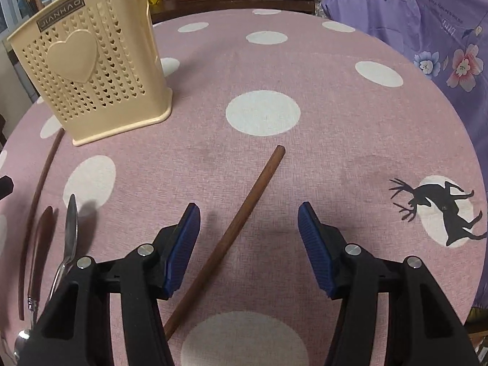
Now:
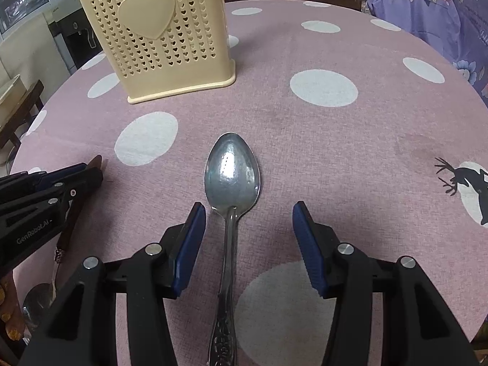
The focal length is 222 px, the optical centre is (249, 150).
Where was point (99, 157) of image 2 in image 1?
[49, 208]
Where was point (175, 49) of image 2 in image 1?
[105, 90]
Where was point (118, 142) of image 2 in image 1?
[66, 190]
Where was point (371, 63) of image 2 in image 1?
[319, 74]
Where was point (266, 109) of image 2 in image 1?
[199, 146]
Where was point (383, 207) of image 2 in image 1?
hidden
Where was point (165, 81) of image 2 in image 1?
[102, 122]
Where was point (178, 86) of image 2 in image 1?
[115, 126]
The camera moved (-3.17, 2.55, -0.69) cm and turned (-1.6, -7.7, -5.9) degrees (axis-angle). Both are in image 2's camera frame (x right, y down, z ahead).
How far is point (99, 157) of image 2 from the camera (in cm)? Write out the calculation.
Same point in image 1: (49, 208)
Lens distortion: too large to triangulate
Depth by eye ≈ 17.0 cm
